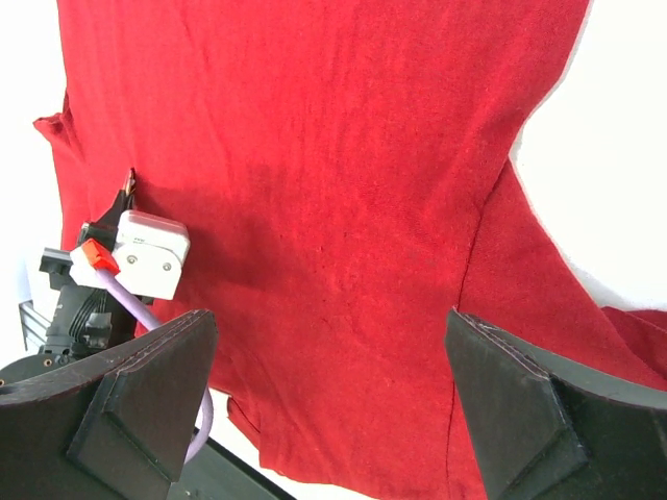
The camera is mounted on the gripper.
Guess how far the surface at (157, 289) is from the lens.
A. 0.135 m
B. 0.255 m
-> B
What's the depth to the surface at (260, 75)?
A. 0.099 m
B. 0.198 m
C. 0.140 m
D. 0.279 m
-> D
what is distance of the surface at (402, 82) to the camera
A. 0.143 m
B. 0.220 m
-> B
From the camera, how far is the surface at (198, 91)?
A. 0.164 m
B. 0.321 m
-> B
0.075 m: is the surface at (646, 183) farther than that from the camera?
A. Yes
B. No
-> A
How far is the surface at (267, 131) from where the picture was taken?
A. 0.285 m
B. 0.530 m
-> A
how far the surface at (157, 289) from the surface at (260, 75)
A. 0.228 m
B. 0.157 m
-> B
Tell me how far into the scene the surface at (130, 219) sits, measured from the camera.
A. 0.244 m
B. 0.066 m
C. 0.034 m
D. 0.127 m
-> A
